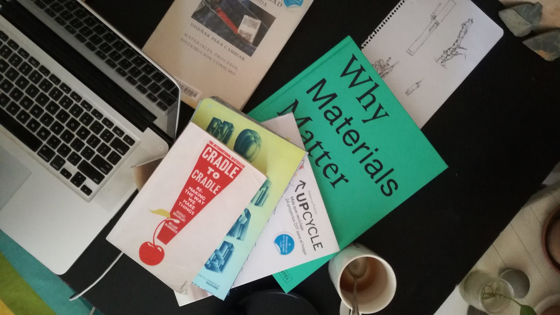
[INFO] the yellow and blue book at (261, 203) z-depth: 47 centimeters
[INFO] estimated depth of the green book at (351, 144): 51 centimeters
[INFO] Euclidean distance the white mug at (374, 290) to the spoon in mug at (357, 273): 3 centimeters
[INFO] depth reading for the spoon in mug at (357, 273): 52 centimeters
